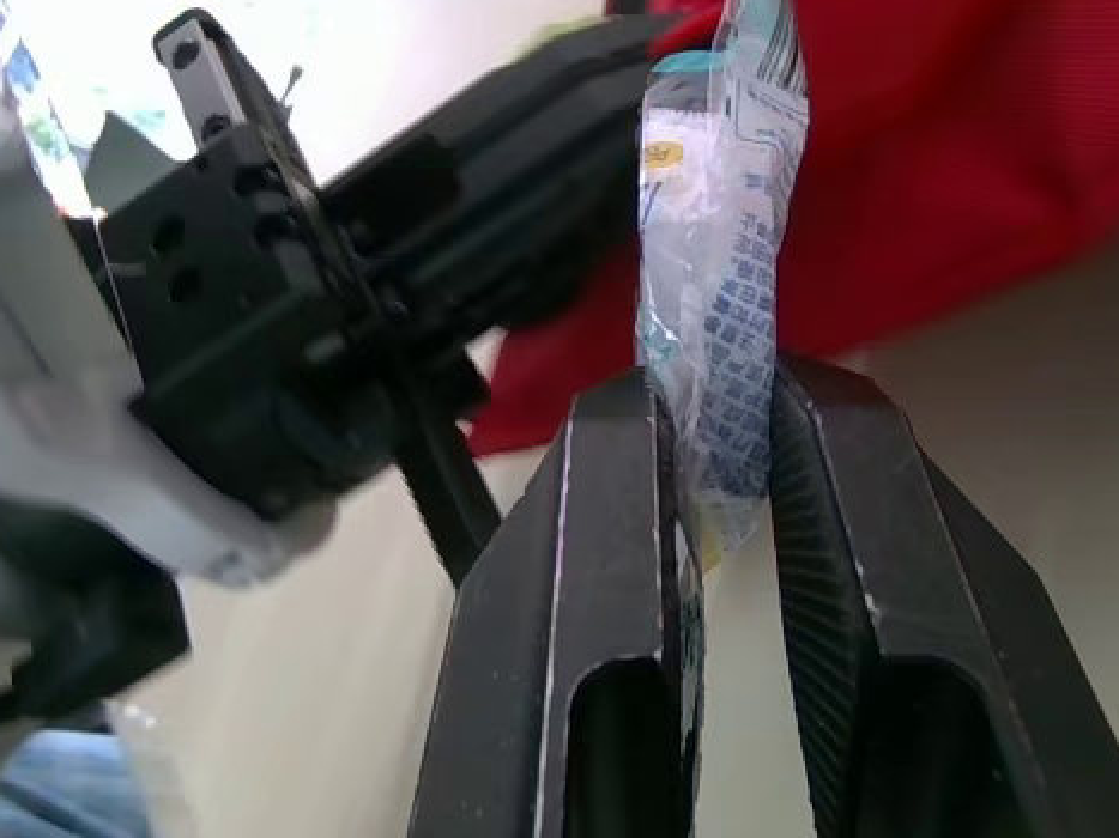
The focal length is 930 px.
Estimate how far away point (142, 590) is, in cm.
15.9
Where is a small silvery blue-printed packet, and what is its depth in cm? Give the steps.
Position in the image: (727, 111)
Edges: (640, 195), (788, 208)
Span in pixels = √((788 - 640)² + (208 - 195)²) = 149 px
Real span ≈ 1.4 cm
Depth = focal length × real span / span in pixels = 930 × 1.4 / 149 = 8.7 cm
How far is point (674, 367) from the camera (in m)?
0.09
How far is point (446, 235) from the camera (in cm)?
14.4
